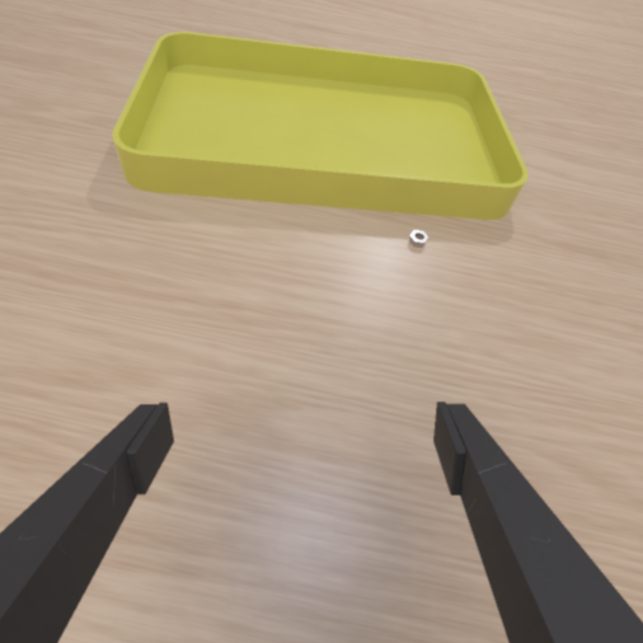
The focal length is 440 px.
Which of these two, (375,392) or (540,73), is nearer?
(375,392)

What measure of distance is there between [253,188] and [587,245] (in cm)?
22.0

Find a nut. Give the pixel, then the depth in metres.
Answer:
(416, 238), 0.276 metres

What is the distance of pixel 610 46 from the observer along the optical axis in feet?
1.656

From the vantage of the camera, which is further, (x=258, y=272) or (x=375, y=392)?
(x=258, y=272)

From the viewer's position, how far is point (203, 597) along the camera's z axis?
0.510 feet

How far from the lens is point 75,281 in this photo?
230 mm

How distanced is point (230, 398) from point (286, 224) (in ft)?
0.392

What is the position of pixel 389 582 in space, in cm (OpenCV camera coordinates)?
(2.5, 9.6, 16.4)

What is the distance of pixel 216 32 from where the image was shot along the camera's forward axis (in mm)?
417

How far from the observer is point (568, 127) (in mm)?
381

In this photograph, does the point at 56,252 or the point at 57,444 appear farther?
the point at 56,252

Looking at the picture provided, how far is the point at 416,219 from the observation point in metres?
0.287

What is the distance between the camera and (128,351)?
209mm

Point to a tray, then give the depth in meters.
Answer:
(317, 128), 0.332 meters

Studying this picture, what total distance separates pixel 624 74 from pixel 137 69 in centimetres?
48.1

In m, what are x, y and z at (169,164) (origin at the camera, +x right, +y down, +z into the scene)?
(-0.088, -0.091, 0.260)

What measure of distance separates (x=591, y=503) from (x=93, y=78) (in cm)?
42.6

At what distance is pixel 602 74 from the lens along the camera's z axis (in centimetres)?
45.6
